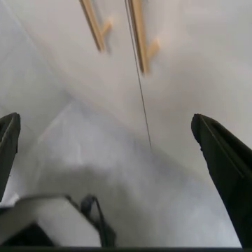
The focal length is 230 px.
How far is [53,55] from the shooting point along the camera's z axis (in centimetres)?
59.8

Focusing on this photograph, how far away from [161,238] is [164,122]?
17.53 inches

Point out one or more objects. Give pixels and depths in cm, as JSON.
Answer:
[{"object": "handles", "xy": [142, 38], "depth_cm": 26.8}]

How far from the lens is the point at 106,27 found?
0.31 metres

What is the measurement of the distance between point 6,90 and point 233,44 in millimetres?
668

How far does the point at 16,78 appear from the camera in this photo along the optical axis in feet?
2.26

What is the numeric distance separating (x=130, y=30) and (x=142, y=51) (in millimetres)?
35

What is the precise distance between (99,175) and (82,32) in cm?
58.3

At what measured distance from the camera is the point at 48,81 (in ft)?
2.63

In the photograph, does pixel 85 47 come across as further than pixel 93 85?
No

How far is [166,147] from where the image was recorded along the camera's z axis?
60.2cm

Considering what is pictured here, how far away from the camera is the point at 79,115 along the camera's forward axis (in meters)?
0.94

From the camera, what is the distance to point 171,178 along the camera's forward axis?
786 millimetres

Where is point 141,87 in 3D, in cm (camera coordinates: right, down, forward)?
(2.5, -6.4, 39.7)

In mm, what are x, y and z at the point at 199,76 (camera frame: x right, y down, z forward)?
(81, -55, 274)

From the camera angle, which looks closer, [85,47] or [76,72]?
[85,47]

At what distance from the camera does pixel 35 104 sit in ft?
2.65

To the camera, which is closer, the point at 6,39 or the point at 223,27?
the point at 223,27
